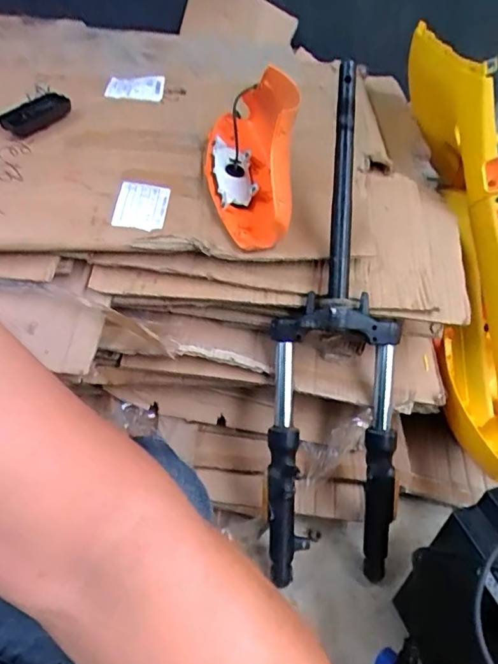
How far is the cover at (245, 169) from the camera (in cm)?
72.2
